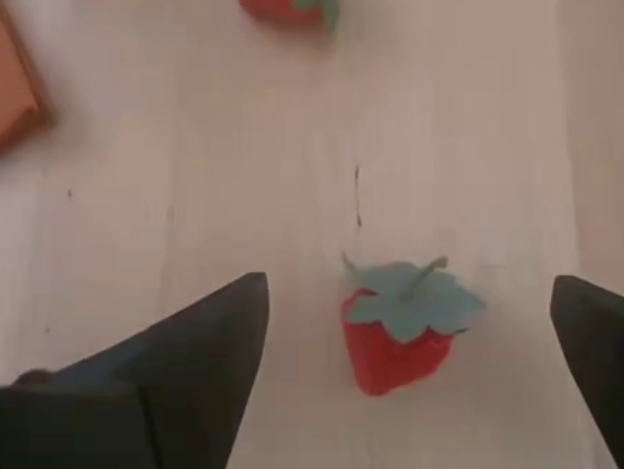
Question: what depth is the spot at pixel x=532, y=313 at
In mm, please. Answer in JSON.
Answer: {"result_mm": 140}

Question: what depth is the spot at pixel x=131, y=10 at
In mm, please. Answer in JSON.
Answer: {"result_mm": 182}

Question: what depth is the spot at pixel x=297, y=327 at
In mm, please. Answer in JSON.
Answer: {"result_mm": 149}

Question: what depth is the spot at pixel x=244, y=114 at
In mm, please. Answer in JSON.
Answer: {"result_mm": 167}

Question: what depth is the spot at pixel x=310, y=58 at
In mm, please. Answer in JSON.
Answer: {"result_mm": 168}

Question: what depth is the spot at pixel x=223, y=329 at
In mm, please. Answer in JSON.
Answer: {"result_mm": 90}

